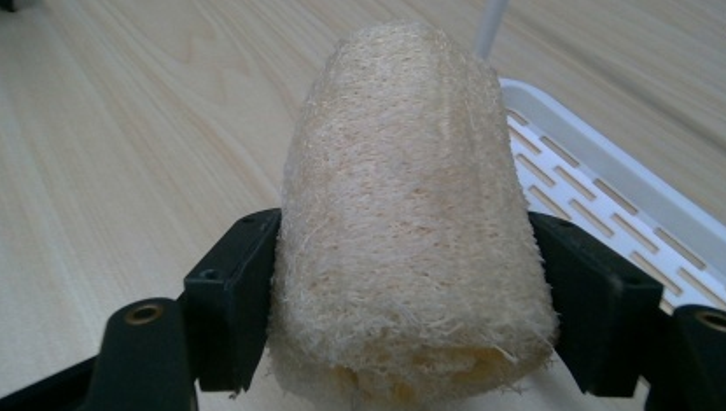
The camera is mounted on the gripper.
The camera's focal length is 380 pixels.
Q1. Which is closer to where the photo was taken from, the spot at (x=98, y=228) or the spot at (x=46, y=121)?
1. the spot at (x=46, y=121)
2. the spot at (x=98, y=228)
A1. 2

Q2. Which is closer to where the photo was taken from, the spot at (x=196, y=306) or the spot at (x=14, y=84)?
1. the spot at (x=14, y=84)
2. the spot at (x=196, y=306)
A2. 2

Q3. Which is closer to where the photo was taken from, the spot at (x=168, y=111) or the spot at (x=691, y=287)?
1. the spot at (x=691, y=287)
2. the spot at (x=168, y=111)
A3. 1

